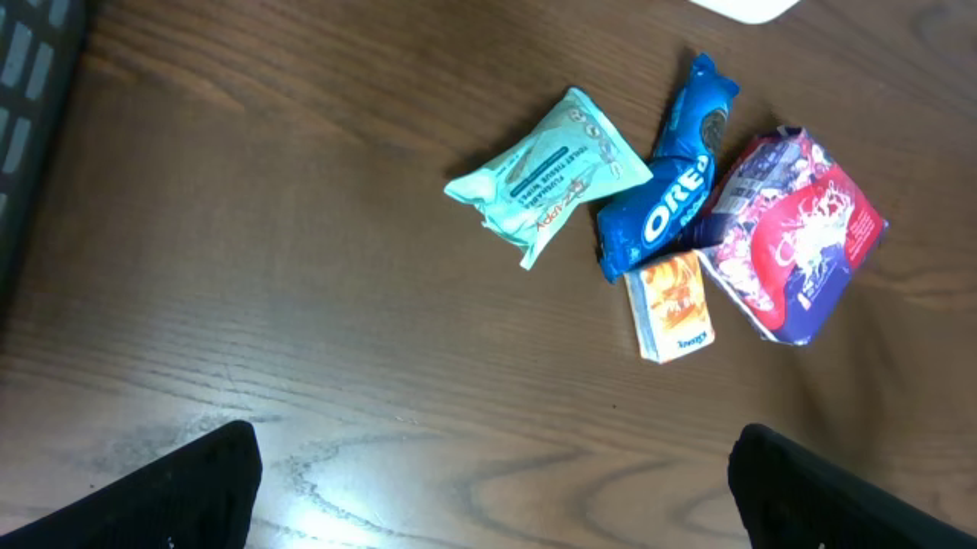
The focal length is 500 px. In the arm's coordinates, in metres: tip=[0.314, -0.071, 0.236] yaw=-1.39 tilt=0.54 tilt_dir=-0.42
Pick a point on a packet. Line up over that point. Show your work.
Packet: at (571, 165)
Spot straight below the gripper: (371, 320)
Offset right in the image ≈ 0.120 m
Offset up in the image ≈ 0.102 m
Image right, in the arm's axes = (cos(yaw), sin(yaw)) = (cos(-1.39), sin(-1.39)) = (0.180, -0.984)
Image up, in the arm's axes = (-sin(yaw), cos(yaw)) = (0.984, 0.180)
Move = offset right × image right + offset up × image up = 0.120 × (0.180, -0.984) + 0.102 × (0.984, 0.180) = (0.122, -0.100) m
New position = tip + move = (0.314, -0.071) + (0.122, -0.100) = (0.436, -0.171) m
Length of the move = √(0.122² + (-0.100)²) = 0.158 m
Already lined up (within 0.02 m)? 0.158 ≥ 0.02, so no
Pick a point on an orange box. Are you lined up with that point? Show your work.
Orange box: at (673, 325)
Spot straight below the gripper: (371, 320)
Offset right in the image ≈ 0.213 m
Offset up in the image ≈ -0.005 m
Image right, in the arm's axes = (cos(yaw), sin(yaw)) = (cos(-1.39), sin(-1.39)) = (0.180, -0.984)
Image up, in the arm's axes = (-sin(yaw), cos(yaw)) = (0.984, 0.180)
Move = offset right × image right + offset up × image up = 0.213 × (0.180, -0.984) + (-0.005) × (0.984, 0.180) = (0.033, -0.210) m
New position = tip + move = (0.314, -0.071) + (0.033, -0.210) = (0.347, -0.281) m
Length of the move = √(0.033² + (-0.210)²) = 0.213 m
Lined up (within 0.02 m)? 0.213 ≥ 0.02, so no
